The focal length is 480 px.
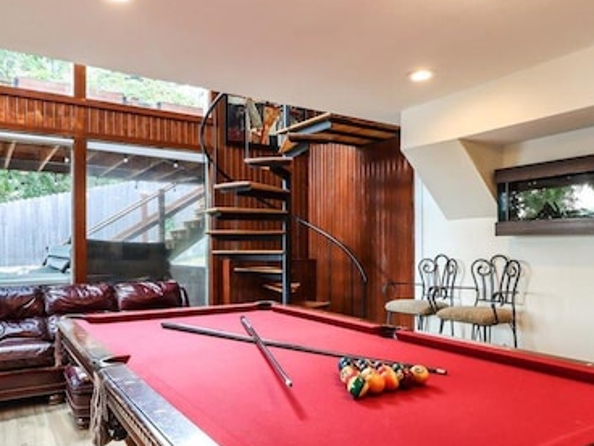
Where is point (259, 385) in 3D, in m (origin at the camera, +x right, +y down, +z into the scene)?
(-0.13, 0.55, 1.58)

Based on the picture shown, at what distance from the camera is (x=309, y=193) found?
21.8 ft

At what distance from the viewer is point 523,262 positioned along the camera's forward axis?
4.16 meters

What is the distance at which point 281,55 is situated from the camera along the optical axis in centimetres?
307

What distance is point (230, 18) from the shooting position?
2577 mm

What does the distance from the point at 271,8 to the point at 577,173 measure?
8.71ft

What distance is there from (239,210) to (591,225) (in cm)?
297

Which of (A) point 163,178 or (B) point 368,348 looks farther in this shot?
(A) point 163,178

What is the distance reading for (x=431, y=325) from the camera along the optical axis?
4.97 metres

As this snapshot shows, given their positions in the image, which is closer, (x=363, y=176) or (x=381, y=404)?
(x=381, y=404)

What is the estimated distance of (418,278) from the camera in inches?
202

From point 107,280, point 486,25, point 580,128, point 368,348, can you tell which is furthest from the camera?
point 107,280

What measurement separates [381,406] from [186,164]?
502cm

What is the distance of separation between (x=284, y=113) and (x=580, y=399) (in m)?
4.40

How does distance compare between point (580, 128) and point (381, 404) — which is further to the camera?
point (580, 128)

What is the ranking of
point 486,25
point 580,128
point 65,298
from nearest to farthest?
point 486,25 < point 580,128 < point 65,298

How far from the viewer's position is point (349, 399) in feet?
4.76

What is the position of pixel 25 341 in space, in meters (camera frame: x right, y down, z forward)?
(-2.26, 0.99, 3.85)

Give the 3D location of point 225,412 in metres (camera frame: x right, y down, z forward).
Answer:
(-0.20, 0.53, 1.29)

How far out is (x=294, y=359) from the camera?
1.97 meters

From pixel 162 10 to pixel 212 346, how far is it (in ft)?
5.54

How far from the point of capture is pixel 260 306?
353cm

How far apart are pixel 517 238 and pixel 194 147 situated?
144 inches
